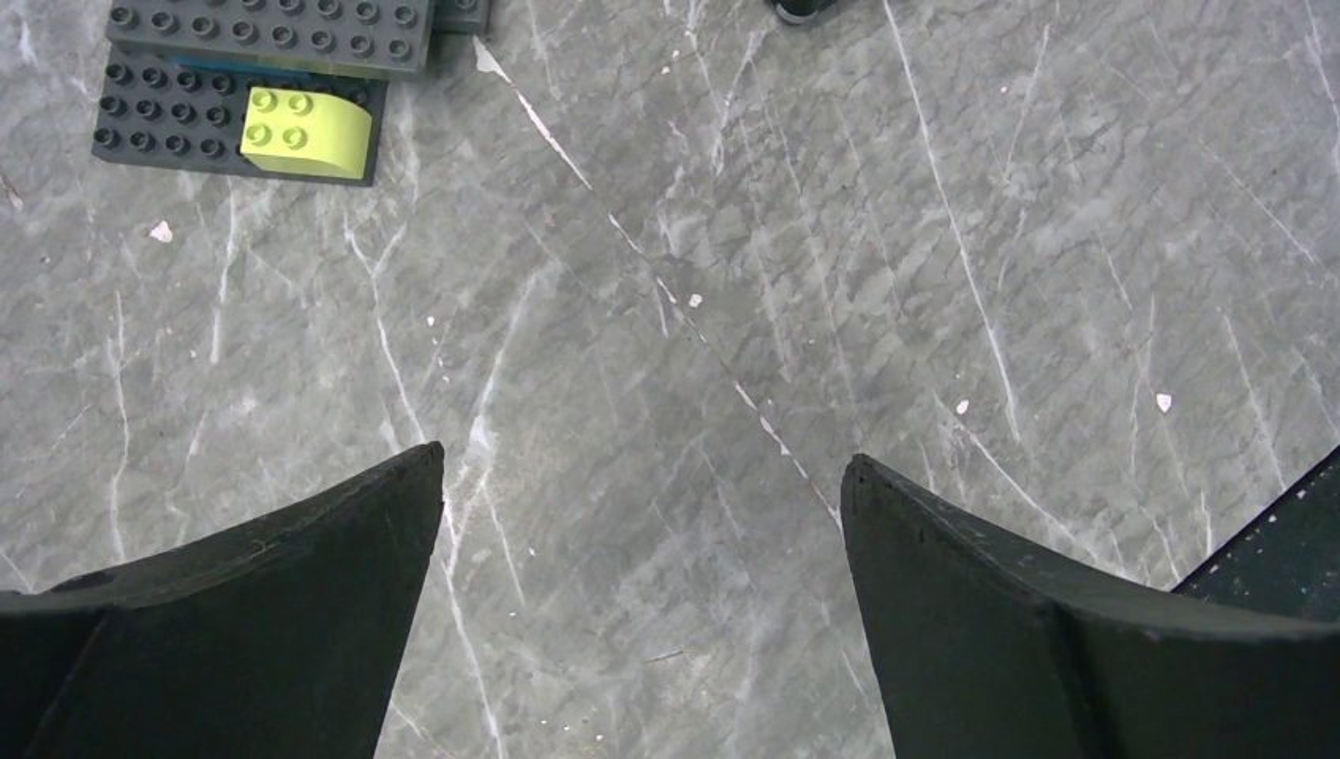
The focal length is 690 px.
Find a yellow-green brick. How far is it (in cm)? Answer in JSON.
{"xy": [304, 130], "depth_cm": 30.4}
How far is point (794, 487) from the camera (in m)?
0.329
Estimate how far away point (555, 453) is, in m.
0.324
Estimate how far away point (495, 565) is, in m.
0.317
